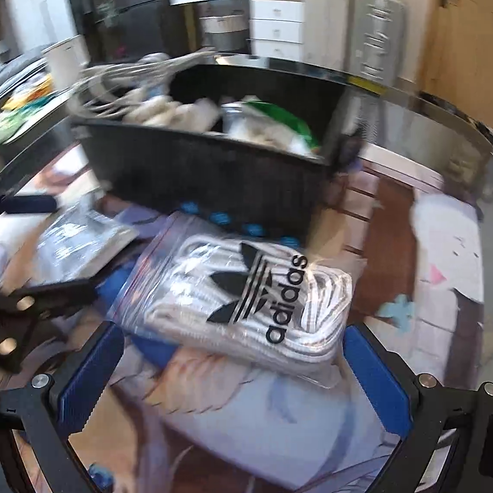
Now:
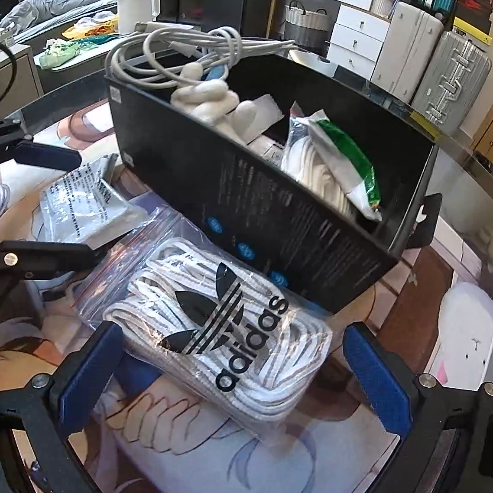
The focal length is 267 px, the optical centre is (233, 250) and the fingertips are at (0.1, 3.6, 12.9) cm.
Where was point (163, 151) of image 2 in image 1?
[137, 165]
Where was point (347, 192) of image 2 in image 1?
[288, 148]
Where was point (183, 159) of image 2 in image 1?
[156, 165]
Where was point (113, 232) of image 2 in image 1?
[110, 251]
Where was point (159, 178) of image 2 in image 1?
[139, 190]
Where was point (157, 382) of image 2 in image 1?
[180, 349]
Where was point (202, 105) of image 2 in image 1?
[153, 117]
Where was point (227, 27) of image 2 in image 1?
[154, 54]
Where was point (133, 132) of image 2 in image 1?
[107, 159]
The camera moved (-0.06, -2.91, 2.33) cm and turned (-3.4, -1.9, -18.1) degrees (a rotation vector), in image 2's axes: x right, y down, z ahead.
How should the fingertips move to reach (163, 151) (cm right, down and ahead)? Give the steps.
In image 1: (137, 165)
Lens distortion: too large to triangulate
Estimated depth ~ 12.7 cm
Right of the camera ~ -3.6 cm
Down from the camera ~ -5.1 cm
Offset = (right, down, depth) - fingertips = (-3.6, -5.1, 12.7) - (0.1, 3.6, 12.9) = (-3.7, -8.7, -0.2) cm
Would closing now pinch that exact spot? no
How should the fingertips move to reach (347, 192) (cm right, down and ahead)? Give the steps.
In image 1: (288, 148)
Lens distortion: noticeable, but triangulation still works here
With the camera's turn undone = (288, 148) rotated by (3.4, 1.9, 18.1) degrees = (331, 153)
Disparity in y = 153 - 192 = -39 px
Pixels from centre = 153 - 250 = -97 px
Depth = (focal length * move down - pixels from centre * move ahead) / disparity = (267 * (-2.91) - (-97) * 2.33) / (-39) = (-776.97 - (-226.01)) / (-39) = -550.96 / (-39) = 14.1 cm
Right of the camera ~ 6.5 cm
Down from the camera ~ -3.3 cm
Offset = (right, down, depth) - fingertips = (6.5, -3.3, 14.1) - (0.1, 3.6, 12.9) = (6.4, -6.9, 1.2) cm
Would closing now pinch that exact spot? no
